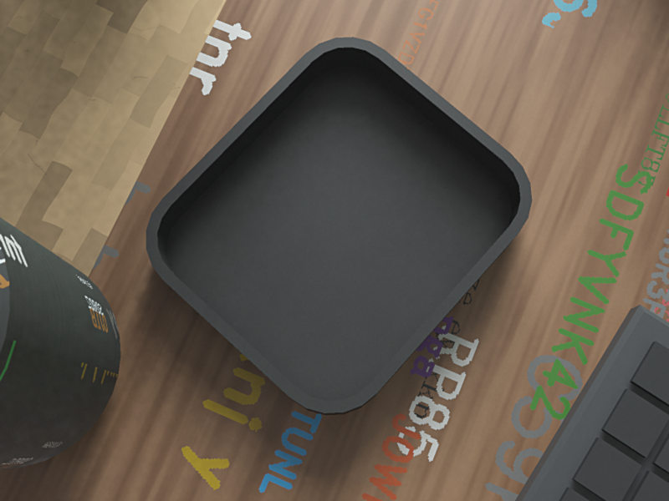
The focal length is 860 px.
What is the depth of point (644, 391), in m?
0.286
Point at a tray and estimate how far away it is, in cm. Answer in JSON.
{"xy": [339, 223], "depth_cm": 31.2}
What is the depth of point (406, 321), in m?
0.303
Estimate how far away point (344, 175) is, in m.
0.316
